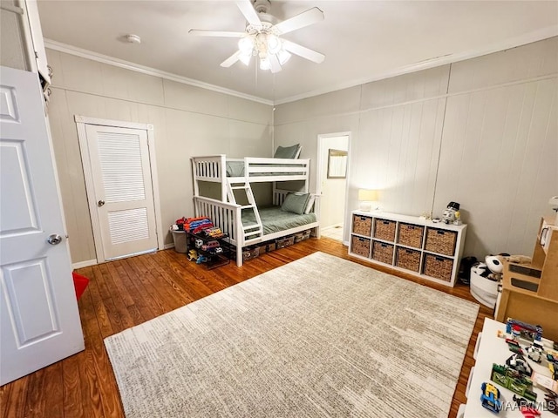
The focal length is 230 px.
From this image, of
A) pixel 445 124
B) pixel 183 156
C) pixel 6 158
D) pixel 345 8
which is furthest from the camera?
pixel 183 156

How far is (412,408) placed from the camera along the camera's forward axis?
1.37 metres

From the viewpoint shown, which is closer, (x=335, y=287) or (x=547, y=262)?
(x=547, y=262)

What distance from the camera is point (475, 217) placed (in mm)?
2869

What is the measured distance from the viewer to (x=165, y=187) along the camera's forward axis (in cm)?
372

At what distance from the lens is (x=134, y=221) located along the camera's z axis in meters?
3.49

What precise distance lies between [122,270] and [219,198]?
5.60 feet

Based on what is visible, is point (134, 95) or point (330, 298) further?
point (134, 95)

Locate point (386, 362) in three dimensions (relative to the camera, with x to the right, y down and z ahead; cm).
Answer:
(79, 113, 169)

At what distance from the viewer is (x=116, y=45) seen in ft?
8.76

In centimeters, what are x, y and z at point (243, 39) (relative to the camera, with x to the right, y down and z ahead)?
(-30, -146, 199)

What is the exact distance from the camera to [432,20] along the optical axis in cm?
212

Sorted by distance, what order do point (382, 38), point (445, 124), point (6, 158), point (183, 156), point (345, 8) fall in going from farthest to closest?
point (183, 156), point (445, 124), point (382, 38), point (345, 8), point (6, 158)

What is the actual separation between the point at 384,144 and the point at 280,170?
1.70m

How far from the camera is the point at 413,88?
3.17 meters

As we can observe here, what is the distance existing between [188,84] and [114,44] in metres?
1.18

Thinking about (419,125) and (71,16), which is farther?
(419,125)

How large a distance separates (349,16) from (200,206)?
3.26 metres

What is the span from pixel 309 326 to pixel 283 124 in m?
4.03

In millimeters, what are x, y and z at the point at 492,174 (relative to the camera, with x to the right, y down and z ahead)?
(2500, -404, 2713)

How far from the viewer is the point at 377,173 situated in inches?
144

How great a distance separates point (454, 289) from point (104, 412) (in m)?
3.40

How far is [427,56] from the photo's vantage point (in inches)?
111
